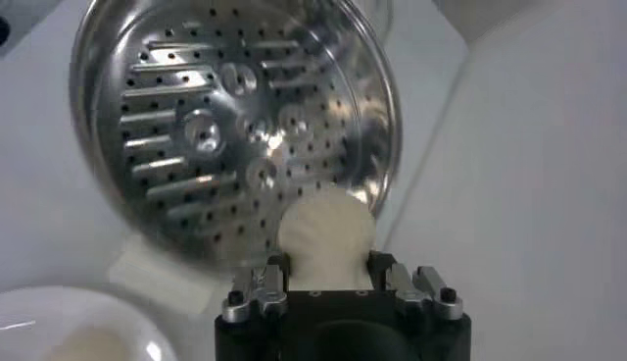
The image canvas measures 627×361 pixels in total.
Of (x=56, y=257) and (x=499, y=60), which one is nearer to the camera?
(x=56, y=257)

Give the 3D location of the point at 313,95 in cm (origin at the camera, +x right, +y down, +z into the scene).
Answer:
(-0.4, -10.8, 38.3)

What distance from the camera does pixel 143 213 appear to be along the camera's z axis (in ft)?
0.96

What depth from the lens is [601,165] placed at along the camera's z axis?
38.9cm

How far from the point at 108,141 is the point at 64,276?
0.21 metres

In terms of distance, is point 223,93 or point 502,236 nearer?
point 223,93

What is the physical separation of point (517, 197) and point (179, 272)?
44.2 centimetres

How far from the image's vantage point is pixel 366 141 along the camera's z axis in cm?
38.5

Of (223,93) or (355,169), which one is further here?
(355,169)

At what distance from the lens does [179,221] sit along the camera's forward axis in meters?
0.31

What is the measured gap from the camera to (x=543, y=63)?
559mm

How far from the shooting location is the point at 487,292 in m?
0.41

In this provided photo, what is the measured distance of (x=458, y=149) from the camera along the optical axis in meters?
0.60

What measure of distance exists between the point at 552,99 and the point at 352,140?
353mm

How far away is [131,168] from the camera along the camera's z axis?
29.2 centimetres

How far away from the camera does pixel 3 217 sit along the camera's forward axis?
36.1 cm

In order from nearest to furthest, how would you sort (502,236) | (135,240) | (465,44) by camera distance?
(135,240)
(502,236)
(465,44)

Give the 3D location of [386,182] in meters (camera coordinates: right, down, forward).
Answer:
(0.074, -0.004, 0.338)

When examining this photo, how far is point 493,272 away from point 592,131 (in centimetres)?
22.7

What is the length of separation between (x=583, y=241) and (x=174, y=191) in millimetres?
441

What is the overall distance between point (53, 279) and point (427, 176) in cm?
59.7

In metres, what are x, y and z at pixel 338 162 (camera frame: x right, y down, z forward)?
(0.027, -0.029, 0.388)

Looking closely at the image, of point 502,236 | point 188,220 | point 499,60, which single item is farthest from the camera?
point 499,60
